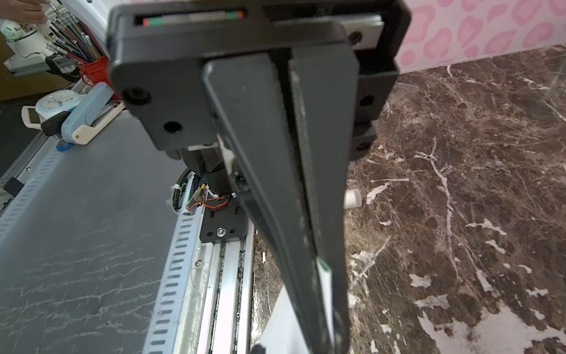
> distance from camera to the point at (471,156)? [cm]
It's roughly 40.6 centimetres from the lens.
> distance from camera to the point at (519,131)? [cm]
It's roughly 41.8 centimetres from the lens.
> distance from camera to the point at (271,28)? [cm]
It's roughly 8.1 centimetres from the lens.
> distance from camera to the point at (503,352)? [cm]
It's roughly 25.6 centimetres from the lens.
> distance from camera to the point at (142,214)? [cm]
It's roughly 46.0 centimetres from the lens.
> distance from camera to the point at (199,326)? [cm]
It's roughly 32.9 centimetres from the lens.
